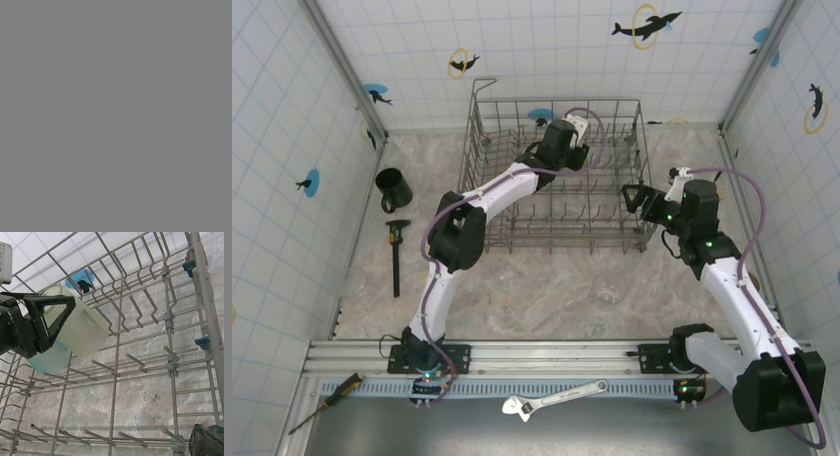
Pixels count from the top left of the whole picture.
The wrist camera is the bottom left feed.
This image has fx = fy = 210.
[INFO] range to the teal tumbler near (47,360) from gripper tips (millimetres): 298
